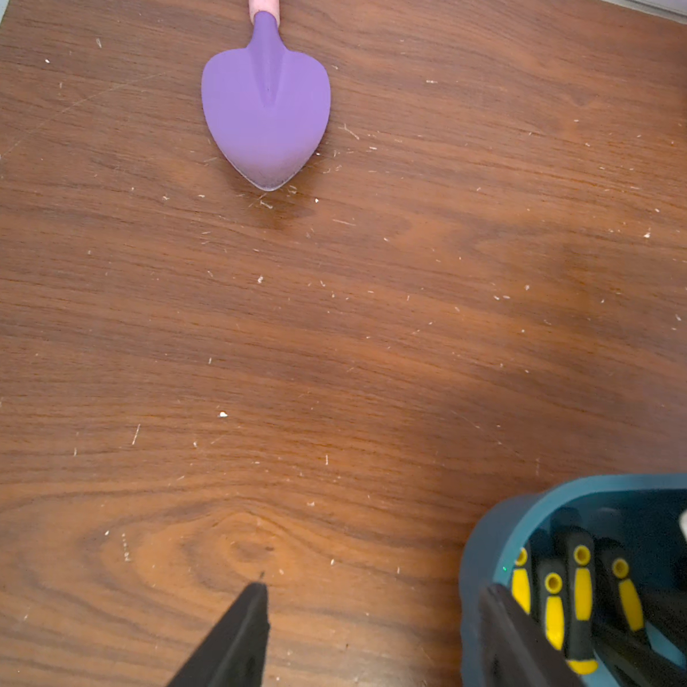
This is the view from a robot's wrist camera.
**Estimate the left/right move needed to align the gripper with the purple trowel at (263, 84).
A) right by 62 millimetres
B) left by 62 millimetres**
B)

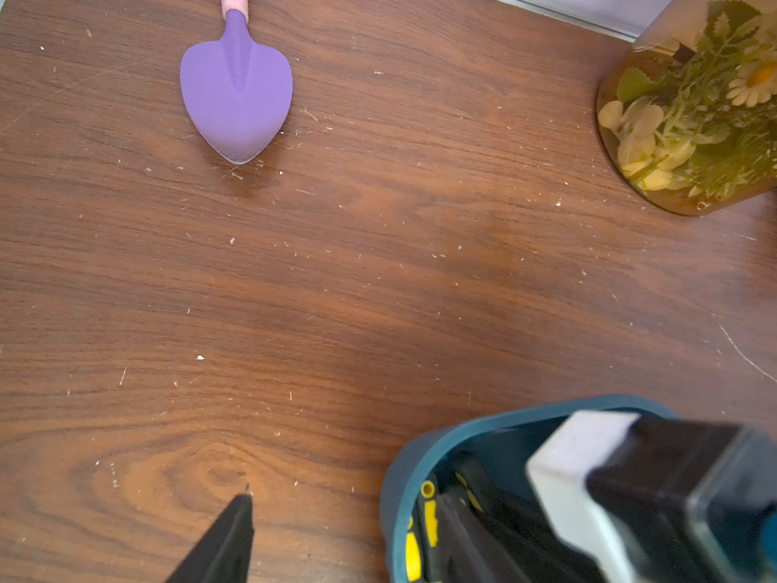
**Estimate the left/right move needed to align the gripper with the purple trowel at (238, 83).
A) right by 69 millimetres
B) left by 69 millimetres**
B)

